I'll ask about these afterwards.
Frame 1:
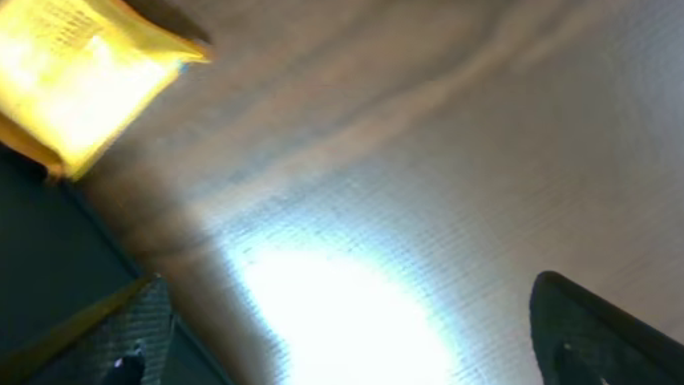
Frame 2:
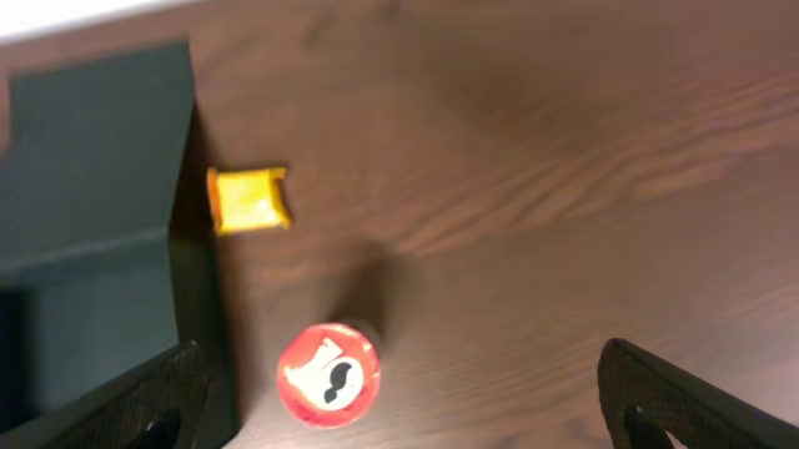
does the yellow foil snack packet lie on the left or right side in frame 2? Left.
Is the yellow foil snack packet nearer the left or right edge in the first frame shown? Left.
